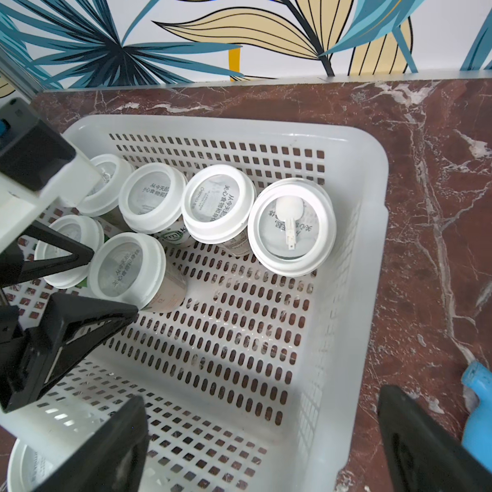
- left or right the small white spoon: right
